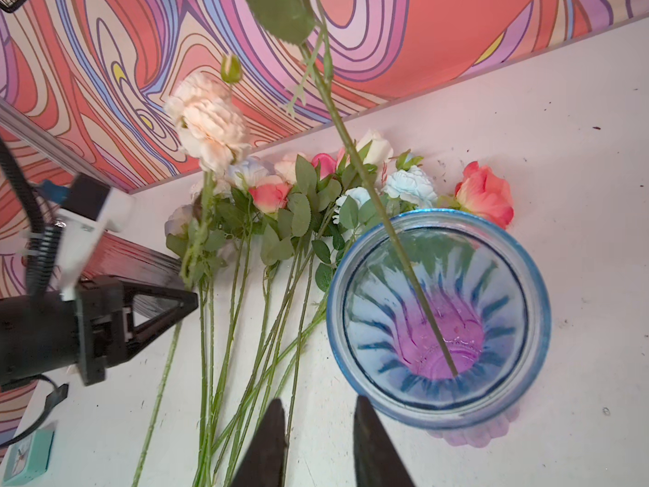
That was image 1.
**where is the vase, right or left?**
right

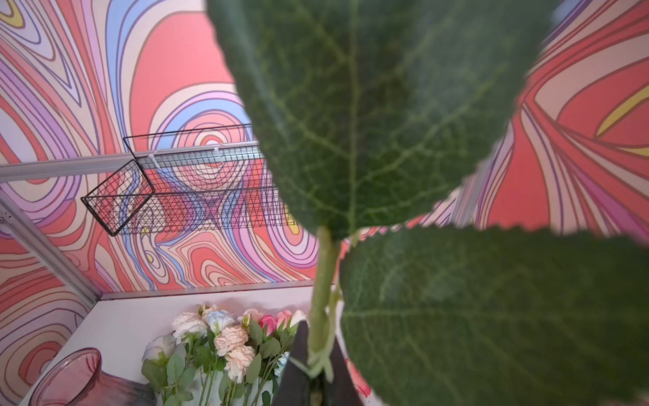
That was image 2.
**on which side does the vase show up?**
left

